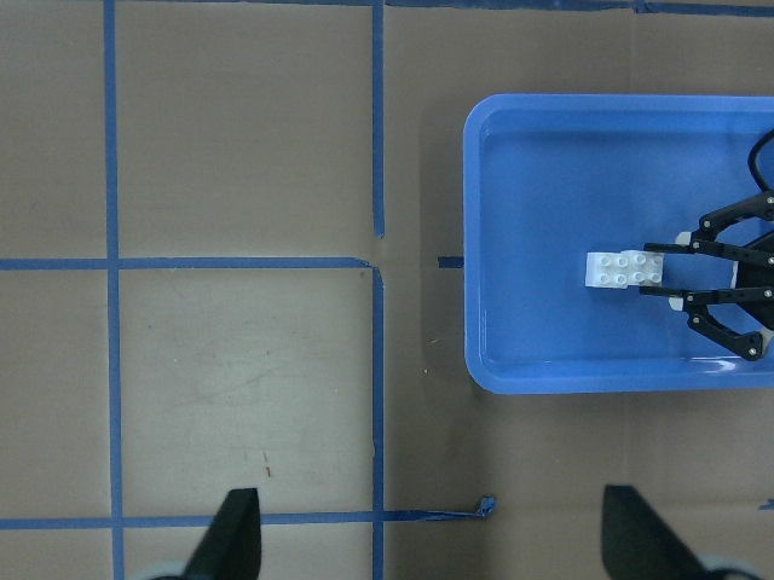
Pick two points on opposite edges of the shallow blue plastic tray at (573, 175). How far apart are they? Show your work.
Physical size ≈ 26.4 cm
Edges: (619, 96), (619, 390)
Size in pixels = 390 - 96 = 294 px
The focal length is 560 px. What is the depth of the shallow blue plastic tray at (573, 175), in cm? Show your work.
Distance from the camera = focal length * physical size / size in pixels = 560 * 26.4 / 294 = 50.3 cm
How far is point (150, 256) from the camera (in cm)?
51.1
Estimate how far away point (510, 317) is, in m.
0.53
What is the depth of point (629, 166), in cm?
53.0
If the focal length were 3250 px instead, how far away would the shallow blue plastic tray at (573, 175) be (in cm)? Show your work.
Distance from the camera = focal length * physical size / size in pixels = 3250 * 26.4 / 294 = 291.8 cm
